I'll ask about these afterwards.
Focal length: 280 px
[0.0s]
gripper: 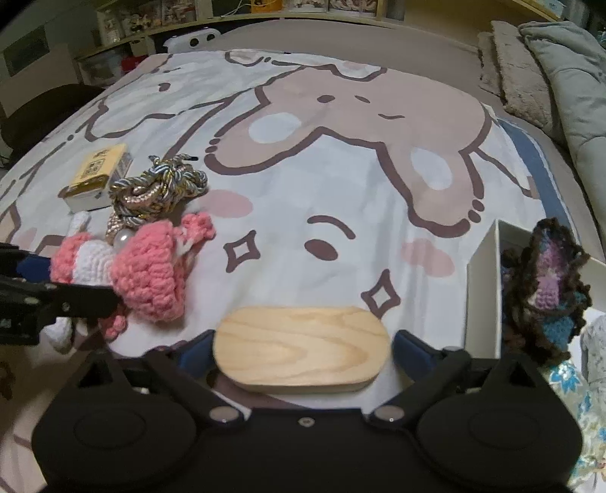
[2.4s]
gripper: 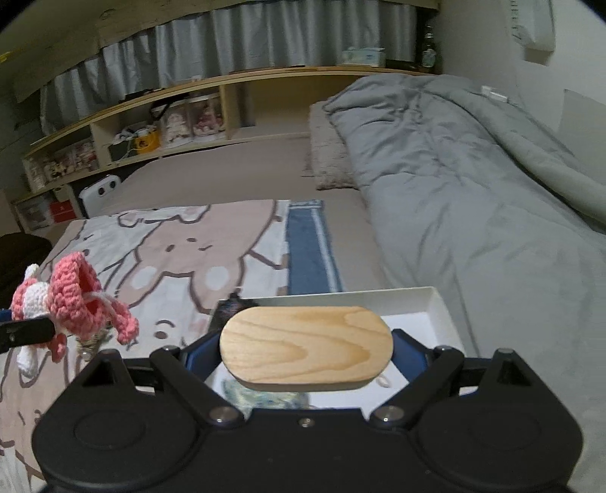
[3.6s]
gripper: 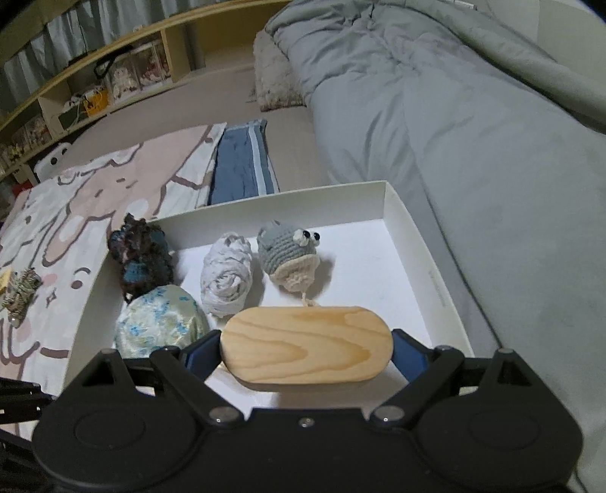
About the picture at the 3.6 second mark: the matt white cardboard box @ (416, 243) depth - 9 inches.
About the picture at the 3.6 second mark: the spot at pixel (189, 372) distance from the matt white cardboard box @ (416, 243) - 8 inches.
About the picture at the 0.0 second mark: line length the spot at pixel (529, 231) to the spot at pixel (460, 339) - 3 inches.
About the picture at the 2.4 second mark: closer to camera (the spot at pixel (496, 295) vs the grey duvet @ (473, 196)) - The spot at pixel (496, 295).
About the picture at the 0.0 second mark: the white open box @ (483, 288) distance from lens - 6 inches.
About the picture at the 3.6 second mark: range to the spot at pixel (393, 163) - 11 inches.
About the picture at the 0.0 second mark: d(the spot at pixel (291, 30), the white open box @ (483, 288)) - 32 inches.
